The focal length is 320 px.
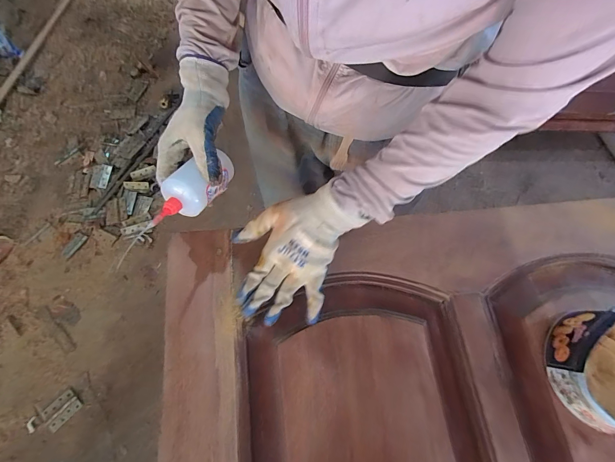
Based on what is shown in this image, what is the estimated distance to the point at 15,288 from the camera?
3.656ft

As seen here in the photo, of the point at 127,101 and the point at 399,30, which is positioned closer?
the point at 399,30

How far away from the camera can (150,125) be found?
54.82 inches

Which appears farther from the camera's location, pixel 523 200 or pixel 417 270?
pixel 523 200

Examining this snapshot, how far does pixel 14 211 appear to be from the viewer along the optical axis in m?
1.209

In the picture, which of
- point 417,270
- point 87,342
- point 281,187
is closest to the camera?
point 417,270

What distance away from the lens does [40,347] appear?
1.057 meters

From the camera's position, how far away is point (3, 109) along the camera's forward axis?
1.384m

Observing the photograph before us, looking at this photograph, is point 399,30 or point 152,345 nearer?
point 399,30

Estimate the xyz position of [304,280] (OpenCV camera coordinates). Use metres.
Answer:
(-0.004, 0.064, 0.411)

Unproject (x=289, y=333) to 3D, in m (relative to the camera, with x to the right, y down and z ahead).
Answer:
(-0.024, 0.135, 0.418)

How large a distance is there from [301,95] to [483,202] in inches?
48.38

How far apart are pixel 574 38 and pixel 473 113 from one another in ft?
0.271

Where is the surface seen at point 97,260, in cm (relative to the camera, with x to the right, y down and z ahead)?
(-77.6, 10.8, 117.1)

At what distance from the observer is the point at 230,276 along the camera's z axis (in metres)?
0.439

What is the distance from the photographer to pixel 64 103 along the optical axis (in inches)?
55.95

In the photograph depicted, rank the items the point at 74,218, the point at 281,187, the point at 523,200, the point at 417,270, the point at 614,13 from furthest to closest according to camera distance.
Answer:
the point at 523,200 > the point at 74,218 > the point at 281,187 > the point at 417,270 > the point at 614,13

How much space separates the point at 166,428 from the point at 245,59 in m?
0.484

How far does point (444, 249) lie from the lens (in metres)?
0.473

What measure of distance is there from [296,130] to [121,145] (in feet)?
3.774

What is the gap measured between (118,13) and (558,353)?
218.5 centimetres

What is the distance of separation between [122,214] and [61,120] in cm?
58.3

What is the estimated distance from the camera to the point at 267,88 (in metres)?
0.434
